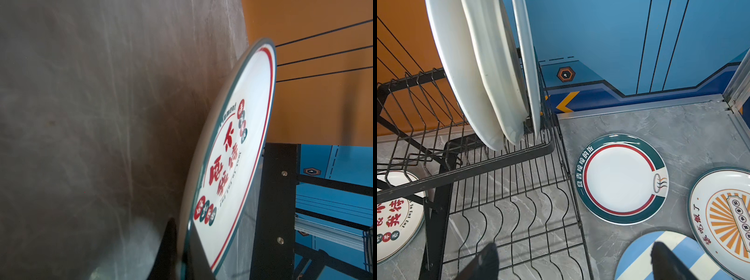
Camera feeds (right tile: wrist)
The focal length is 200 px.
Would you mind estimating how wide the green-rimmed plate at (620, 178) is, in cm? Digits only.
20.0
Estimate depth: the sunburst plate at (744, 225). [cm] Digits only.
37.4
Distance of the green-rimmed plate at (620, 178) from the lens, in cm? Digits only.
45.2
